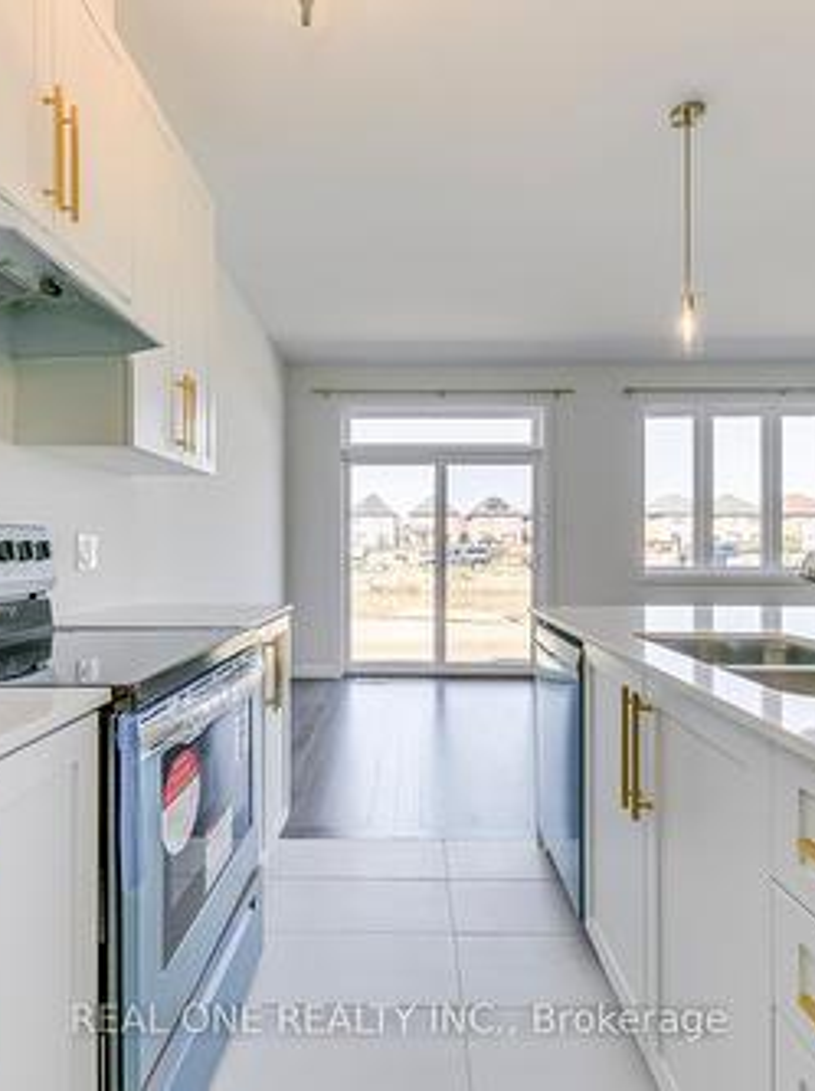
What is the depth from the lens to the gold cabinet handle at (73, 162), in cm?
154.9
